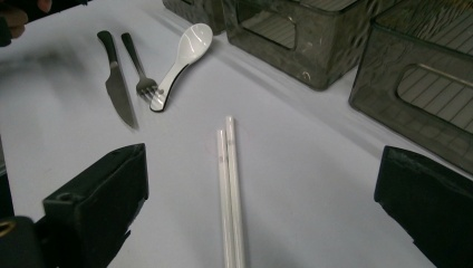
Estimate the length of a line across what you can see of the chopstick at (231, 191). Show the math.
True size ≈ 1.3 cm
Edges: (221, 193), (238, 191)
Apparent size = √((238 − 221)² + (193 − 191)²) = 17 px
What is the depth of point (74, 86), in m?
0.30
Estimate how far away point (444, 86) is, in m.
0.22
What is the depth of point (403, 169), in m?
0.08
